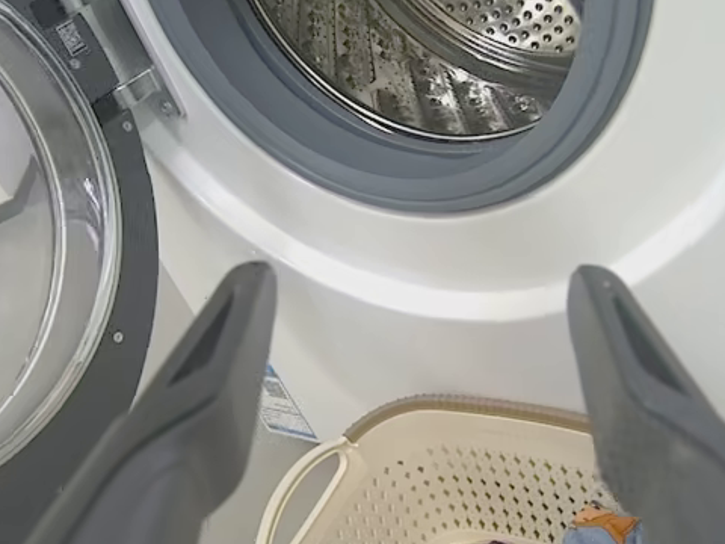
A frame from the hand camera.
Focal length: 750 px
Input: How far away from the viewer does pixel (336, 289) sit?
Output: Approx. 558mm.
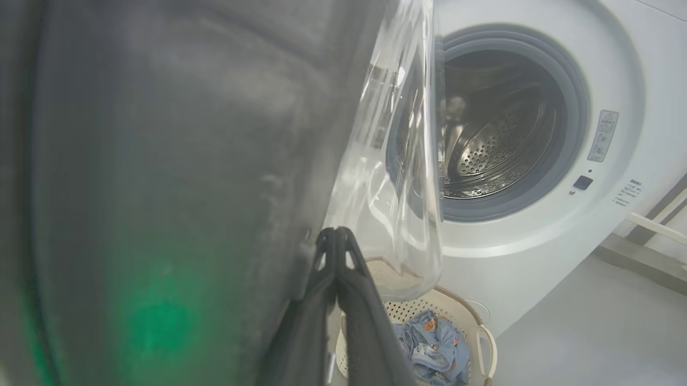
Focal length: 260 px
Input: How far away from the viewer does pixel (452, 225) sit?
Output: Approx. 534mm.
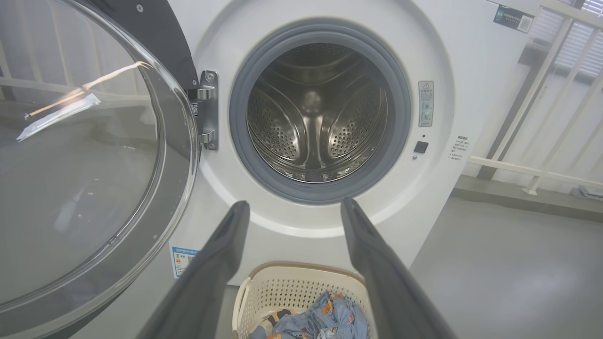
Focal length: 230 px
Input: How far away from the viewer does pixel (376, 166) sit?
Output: Approx. 450mm.
